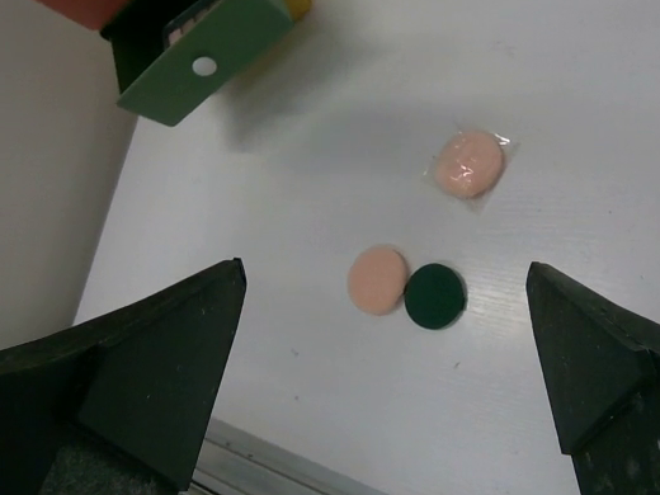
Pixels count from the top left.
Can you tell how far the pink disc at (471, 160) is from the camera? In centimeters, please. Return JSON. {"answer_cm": 41.6}
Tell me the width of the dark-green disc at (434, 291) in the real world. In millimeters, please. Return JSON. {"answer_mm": 51}
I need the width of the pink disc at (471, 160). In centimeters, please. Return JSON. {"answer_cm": 6.1}
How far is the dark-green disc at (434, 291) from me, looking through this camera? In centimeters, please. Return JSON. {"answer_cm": 40.1}
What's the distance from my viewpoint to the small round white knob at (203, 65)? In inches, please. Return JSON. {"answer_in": 18.7}
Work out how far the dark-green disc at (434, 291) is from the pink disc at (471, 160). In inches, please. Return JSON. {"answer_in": 4.4}
